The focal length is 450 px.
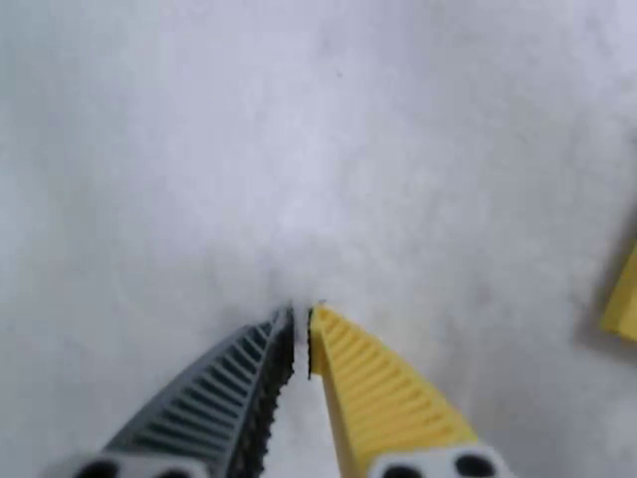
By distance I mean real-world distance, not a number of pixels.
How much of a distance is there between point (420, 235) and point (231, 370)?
65 millimetres

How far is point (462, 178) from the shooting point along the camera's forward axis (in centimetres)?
12.6

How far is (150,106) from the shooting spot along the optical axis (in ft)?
0.418

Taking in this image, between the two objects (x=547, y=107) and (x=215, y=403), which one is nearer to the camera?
(x=215, y=403)

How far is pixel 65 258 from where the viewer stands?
5.27 inches

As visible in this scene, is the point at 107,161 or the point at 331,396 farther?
the point at 107,161

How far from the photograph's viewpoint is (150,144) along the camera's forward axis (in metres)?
0.129

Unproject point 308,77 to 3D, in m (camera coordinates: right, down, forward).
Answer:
(0.000, -0.043, 0.125)

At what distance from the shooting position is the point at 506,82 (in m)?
0.122

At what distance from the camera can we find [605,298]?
0.129 meters

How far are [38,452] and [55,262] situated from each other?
0.061m

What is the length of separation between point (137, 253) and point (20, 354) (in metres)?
0.049

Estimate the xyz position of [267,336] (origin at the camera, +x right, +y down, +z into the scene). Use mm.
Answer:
(-10, 26, 114)

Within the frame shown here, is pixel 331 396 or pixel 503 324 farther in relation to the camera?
pixel 503 324

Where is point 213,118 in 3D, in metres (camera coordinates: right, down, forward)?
(-0.027, -0.032, 0.127)

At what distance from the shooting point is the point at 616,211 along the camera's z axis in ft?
0.412

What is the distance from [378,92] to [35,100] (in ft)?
0.317

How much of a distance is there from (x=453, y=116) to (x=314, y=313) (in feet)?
0.215

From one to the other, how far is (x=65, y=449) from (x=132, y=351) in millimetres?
40

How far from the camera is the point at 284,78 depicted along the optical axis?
12.5 cm

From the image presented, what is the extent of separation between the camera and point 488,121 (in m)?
0.124
